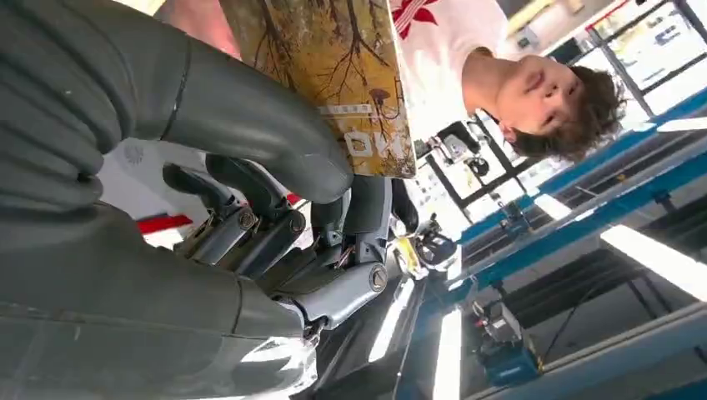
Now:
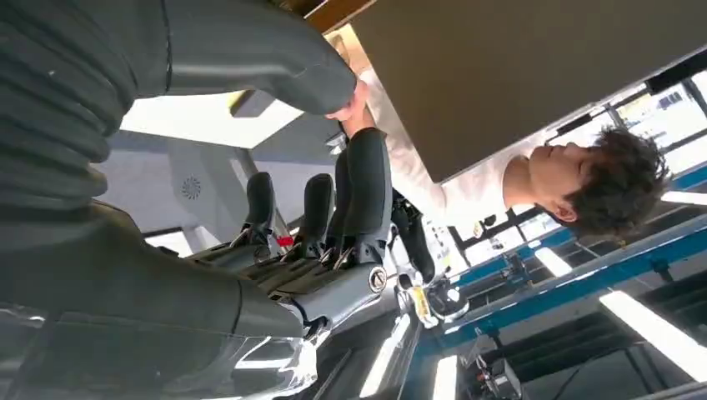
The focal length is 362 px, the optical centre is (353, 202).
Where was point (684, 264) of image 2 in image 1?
[684, 191]
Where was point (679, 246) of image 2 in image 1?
[678, 173]
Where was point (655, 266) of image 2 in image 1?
[656, 196]
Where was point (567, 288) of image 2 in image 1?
[567, 230]
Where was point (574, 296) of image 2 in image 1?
[575, 236]
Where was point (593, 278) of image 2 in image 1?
[593, 217]
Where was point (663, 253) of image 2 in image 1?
[663, 183]
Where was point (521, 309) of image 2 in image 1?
[522, 256]
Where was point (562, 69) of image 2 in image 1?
out of view
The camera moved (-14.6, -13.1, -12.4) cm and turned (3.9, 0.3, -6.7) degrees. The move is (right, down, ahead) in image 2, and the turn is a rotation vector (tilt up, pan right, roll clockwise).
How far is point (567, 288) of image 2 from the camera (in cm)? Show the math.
Same point in image 1: (567, 230)
Lens distortion: small
With the camera's turn undone = (567, 230) rotated by (-3.9, -0.3, 6.7) degrees = (560, 280)
Disparity in y = 280 − 288 = -8 px, too small to triangulate
Depth ≈ 422.6 cm
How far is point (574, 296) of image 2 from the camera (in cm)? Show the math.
Same point in image 1: (575, 236)
Lens distortion: small
With the camera's turn undone = (575, 236) rotated by (-3.9, -0.3, 6.7) degrees = (568, 287)
Disparity in y = 287 − 296 = -9 px, too small to triangulate
Depth ≈ 418.7 cm
